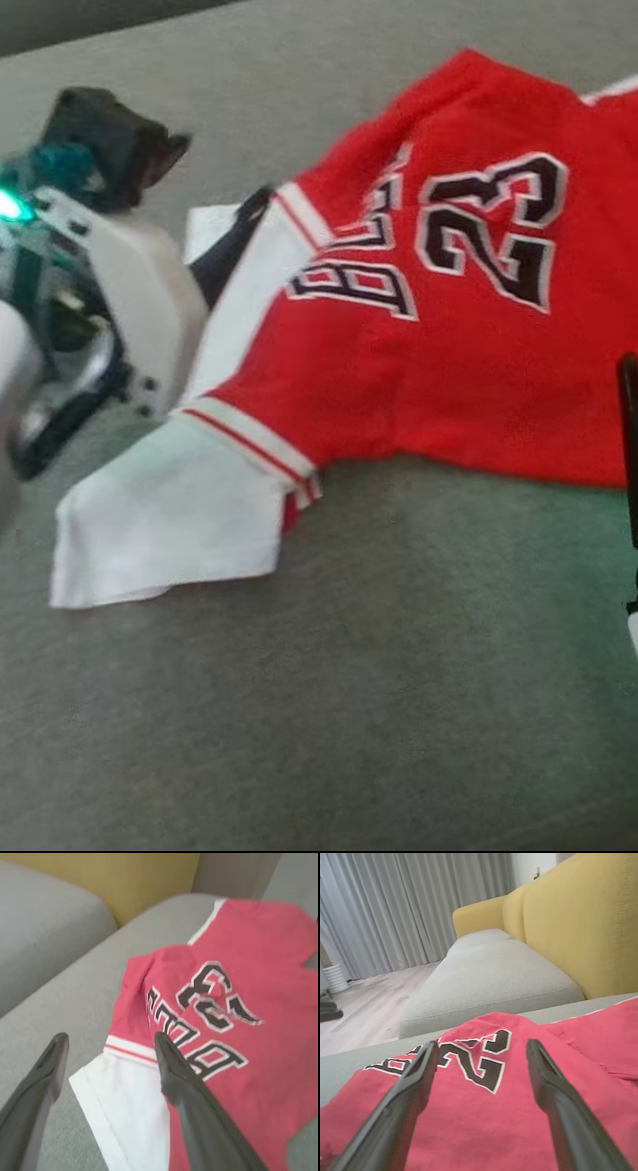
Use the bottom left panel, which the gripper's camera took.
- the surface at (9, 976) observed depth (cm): 37.9
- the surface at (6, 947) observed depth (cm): 40.5
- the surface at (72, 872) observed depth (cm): 59.4
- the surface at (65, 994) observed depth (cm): 31.1
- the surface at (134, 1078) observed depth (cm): 21.7
